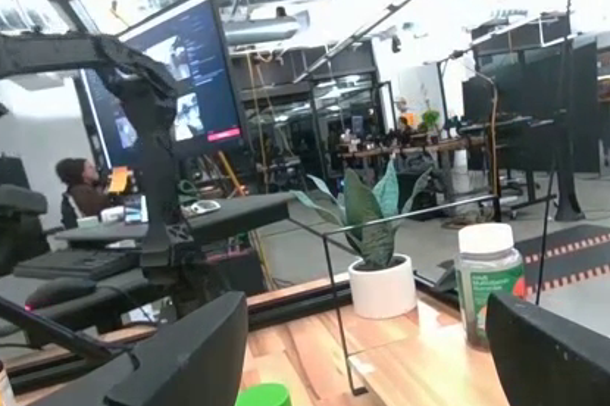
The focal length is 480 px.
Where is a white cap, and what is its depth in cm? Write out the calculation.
Location: (485, 239)
Edges: (459, 239), (513, 239)
Apparent size = 513 - 459 = 54 px
Actual size: about 5.0 cm
Distance = focal length * actual size / apparent size = 480 * 5.0 / 54 = 44.4 cm
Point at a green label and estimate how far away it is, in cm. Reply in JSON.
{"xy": [472, 291], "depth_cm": 46.0}
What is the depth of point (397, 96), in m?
5.110
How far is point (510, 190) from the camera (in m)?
4.047
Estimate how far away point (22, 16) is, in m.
3.690
